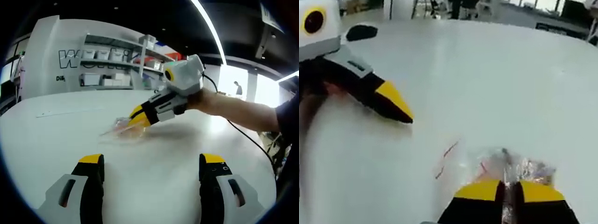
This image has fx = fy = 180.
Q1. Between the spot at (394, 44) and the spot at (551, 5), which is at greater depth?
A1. The spot at (551, 5).

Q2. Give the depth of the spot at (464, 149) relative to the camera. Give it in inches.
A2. 7.2 inches, roughly.

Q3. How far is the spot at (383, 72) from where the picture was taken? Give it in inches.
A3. I'd say 12.4 inches.

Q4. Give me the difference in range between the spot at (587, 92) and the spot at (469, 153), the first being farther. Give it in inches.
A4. The spot at (587, 92) sits 4.4 inches further back.

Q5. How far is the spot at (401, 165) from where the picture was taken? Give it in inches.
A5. 6.5 inches or so.

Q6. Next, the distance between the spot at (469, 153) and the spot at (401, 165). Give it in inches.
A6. About 2.7 inches.

